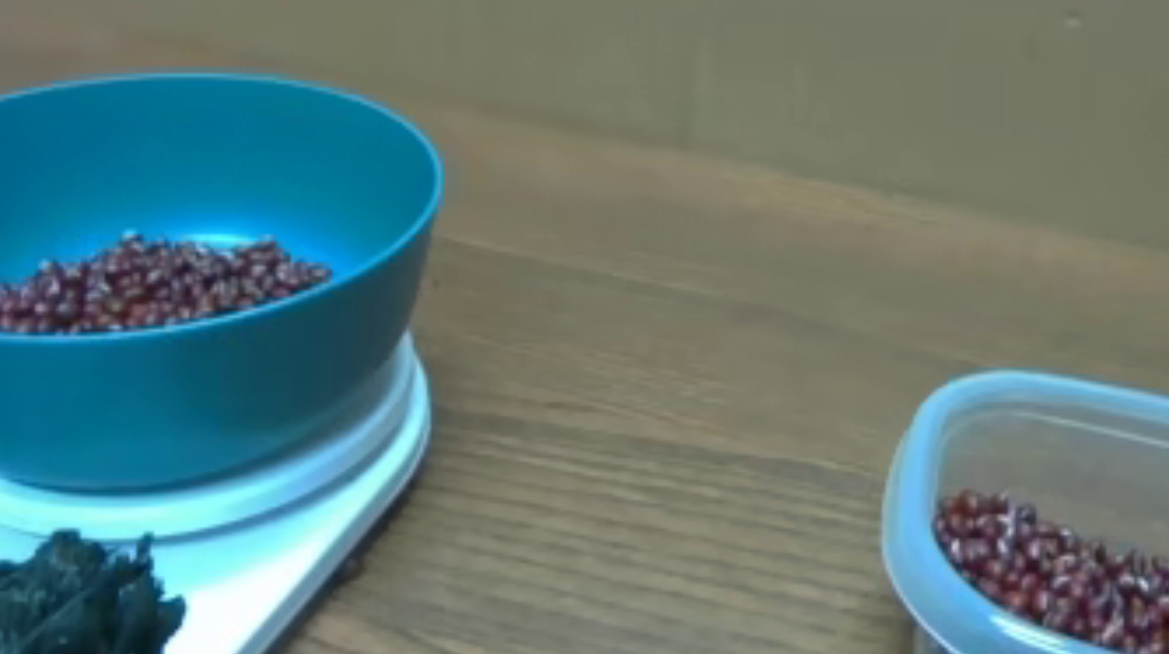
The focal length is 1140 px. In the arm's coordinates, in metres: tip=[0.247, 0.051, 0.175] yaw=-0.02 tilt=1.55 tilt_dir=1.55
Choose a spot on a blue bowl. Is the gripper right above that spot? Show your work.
Blue bowl: at (222, 159)
Going straight down, the gripper lands: below the image
Error right in the image: about -0.167 m
Error up in the image: about 0.299 m
Image right, in the arm's axes = (cos(yaw), sin(yaw)) = (cos(-0.02), sin(-0.02)) = (1.000, -0.020)
Image up, in the arm's axes = (-sin(yaw), cos(yaw)) = (0.020, 1.000)
Move = error right * image right + error up * image up = -0.167 * (1.000, -0.020) + 0.299 * (0.020, 1.000) = (-0.161, 0.302) m
New position = tip + move = (0.247, 0.051) + (-0.161, 0.302) = (0.086, 0.353) m
Distance to move = sqrt((-0.161)^2 + 0.302^2) = 0.342 m
Lined up (within 0.02 m)? 0.342 >= 0.02, so no
